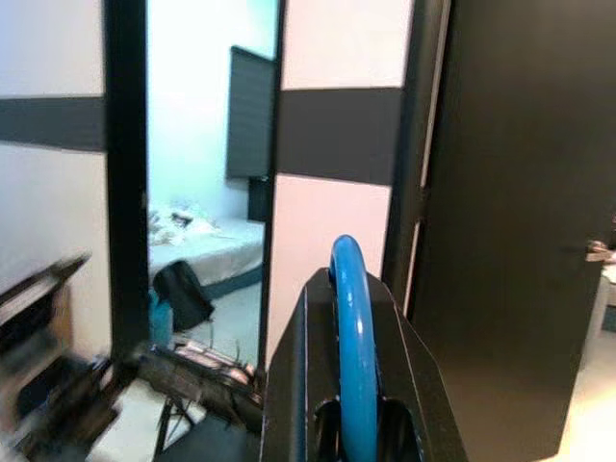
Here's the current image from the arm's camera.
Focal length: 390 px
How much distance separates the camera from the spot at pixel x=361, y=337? I'd estimate 6.7 centimetres.
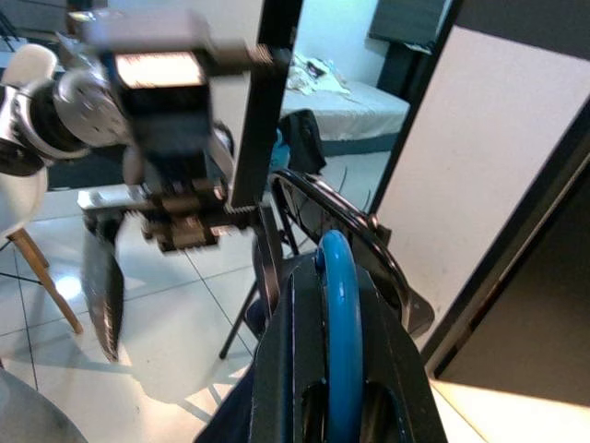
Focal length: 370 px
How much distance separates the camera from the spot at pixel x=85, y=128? I'd estimate 28.0 centimetres.
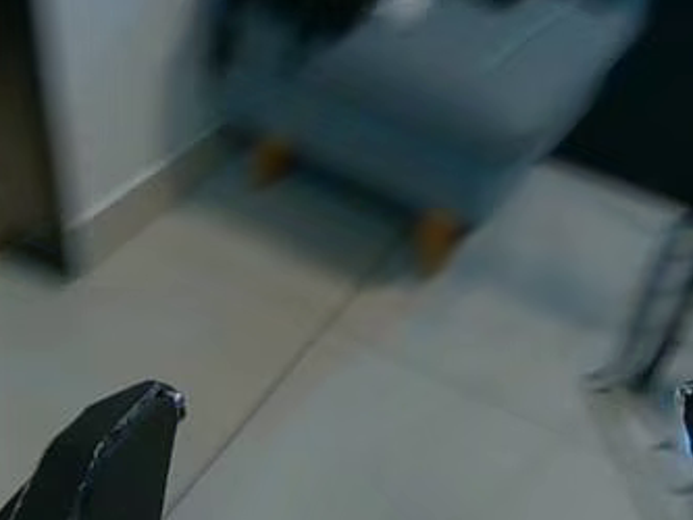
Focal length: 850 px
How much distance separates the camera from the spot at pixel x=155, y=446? I'd estimate 9.5 centimetres.
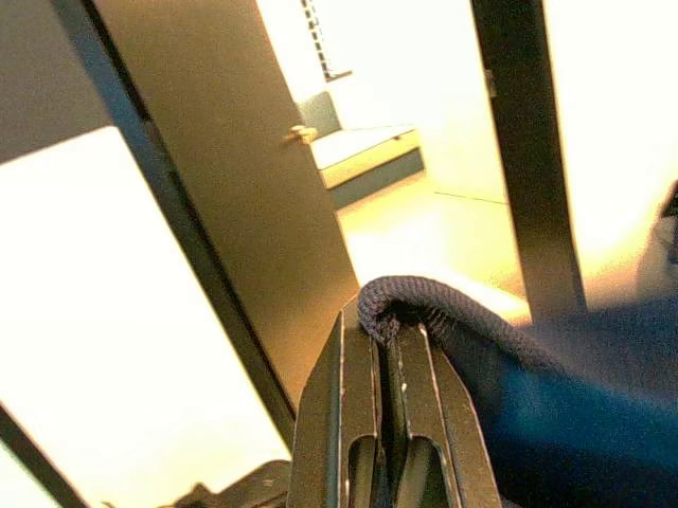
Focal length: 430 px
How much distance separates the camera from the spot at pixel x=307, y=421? I'd estimate 7.1 centimetres.
